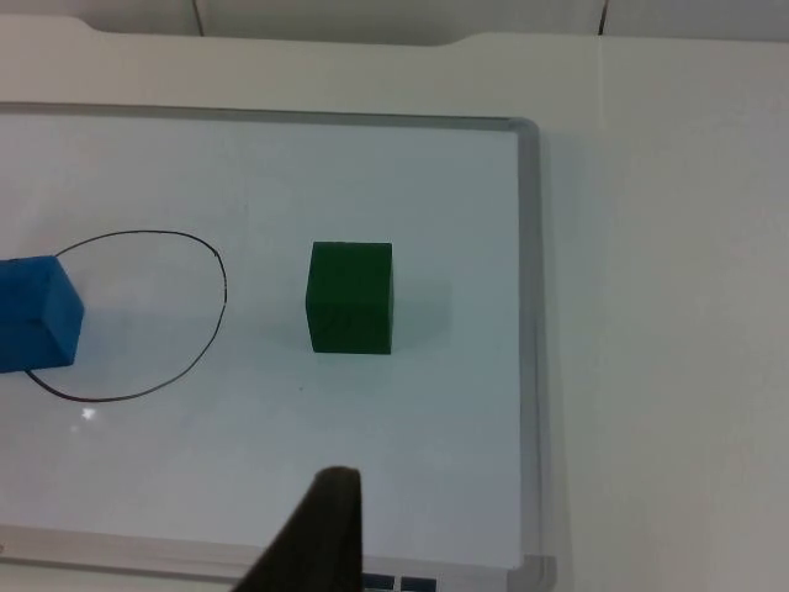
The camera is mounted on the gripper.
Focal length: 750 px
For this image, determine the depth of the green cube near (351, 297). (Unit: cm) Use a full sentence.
The green cube near (351, 297) is at a depth of 42.9cm.
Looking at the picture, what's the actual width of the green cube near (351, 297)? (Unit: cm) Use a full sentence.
A grasp on the green cube near (351, 297) requires a jaw opening of about 4.9cm.
